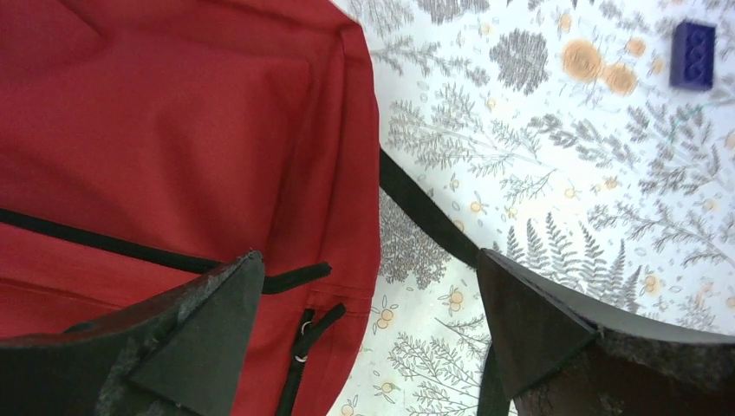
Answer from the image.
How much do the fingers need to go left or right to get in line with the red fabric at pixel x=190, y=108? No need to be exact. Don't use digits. Left: four inches.
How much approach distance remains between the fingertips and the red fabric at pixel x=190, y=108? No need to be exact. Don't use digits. Four inches.
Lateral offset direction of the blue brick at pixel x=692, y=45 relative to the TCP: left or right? Right.
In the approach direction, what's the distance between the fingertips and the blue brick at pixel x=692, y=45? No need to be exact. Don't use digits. Ten inches.
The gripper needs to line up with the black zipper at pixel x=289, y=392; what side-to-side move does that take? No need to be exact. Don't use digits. Left: two inches.
